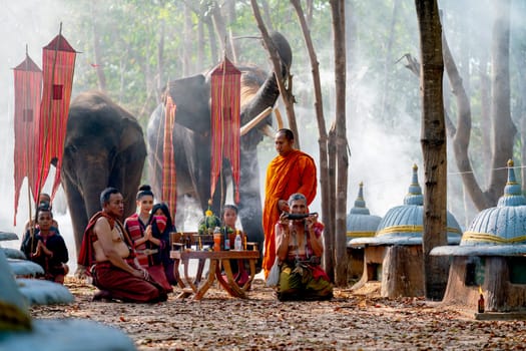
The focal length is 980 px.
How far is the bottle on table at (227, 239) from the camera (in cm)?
1048.4
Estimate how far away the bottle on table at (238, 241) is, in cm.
1050.0
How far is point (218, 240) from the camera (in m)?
10.26
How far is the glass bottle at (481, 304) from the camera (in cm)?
774.2
